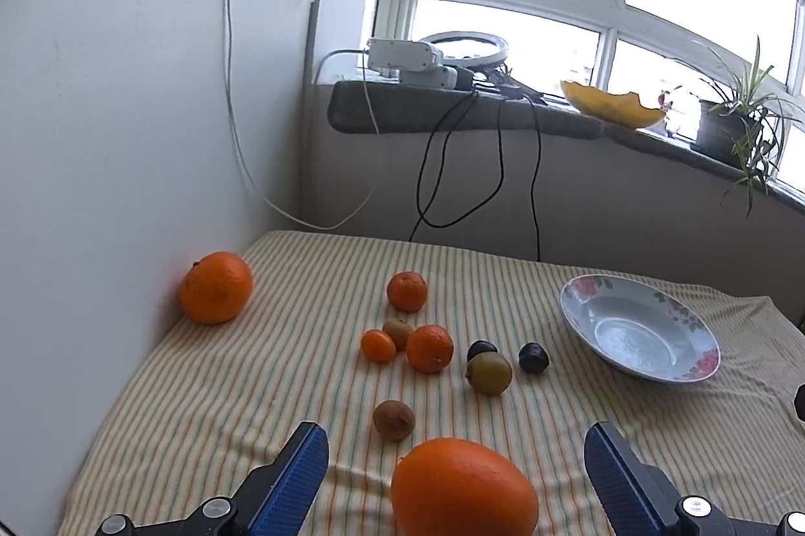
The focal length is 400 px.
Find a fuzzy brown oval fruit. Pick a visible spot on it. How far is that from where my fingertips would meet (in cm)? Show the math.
Where the fingertips would meet: at (455, 424), depth ≈ 13.1 cm
Fuzzy brown oval fruit: at (394, 420), depth ≈ 23.8 cm
Forward = object depth - fingertip depth = 23.8 - 13.1 = 10.7 cm
Right of the fingertips ≈ -3.8 cm
Down from the fingertips ≈ 2.7 cm
Distance = √(forward² + right² + down²) = √(10.7² + (-3.8)² + 2.7²) = 11.7 cm
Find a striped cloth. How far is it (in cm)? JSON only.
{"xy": [212, 405], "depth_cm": 23.8}
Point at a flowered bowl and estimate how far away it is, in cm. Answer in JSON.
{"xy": [641, 330], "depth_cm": 39.4}
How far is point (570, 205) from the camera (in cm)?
60.4
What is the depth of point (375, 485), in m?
0.213
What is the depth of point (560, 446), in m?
0.258
